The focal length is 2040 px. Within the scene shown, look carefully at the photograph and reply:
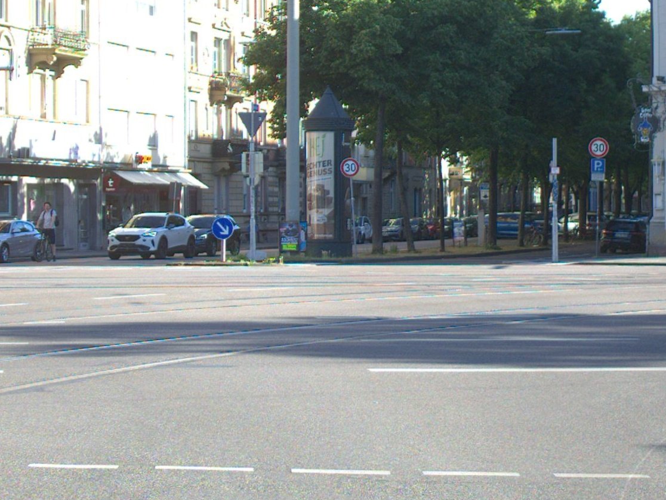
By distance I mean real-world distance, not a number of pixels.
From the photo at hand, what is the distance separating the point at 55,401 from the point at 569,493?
16.5ft

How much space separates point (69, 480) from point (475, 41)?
59.3 m

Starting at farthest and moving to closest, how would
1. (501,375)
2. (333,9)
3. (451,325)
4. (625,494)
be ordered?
(333,9)
(451,325)
(501,375)
(625,494)

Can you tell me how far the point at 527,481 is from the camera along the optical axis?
35.4 feet

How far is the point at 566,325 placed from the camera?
22685 millimetres

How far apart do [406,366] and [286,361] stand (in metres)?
1.07

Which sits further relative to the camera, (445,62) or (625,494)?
(445,62)

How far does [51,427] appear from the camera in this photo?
41.8ft

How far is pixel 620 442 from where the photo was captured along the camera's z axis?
12.6m

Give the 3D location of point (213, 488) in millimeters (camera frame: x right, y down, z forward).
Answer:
(-592, 1178, 10174)

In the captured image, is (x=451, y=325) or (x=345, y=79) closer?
(x=451, y=325)

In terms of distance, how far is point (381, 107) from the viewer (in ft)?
240

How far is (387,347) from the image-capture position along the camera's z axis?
64.0 feet

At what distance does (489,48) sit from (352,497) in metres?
59.8

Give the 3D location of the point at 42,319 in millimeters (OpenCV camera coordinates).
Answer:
(-3369, 798, 23616)

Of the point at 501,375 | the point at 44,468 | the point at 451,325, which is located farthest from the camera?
the point at 451,325

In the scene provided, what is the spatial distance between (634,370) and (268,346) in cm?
380

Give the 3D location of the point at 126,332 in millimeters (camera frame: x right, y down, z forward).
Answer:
(-2148, 851, 21228)

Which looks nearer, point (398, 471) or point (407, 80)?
point (398, 471)

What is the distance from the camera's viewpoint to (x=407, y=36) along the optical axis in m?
66.6

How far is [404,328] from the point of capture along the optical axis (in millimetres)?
21947

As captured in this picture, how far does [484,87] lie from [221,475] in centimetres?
5929

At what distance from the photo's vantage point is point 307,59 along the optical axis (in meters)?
61.6
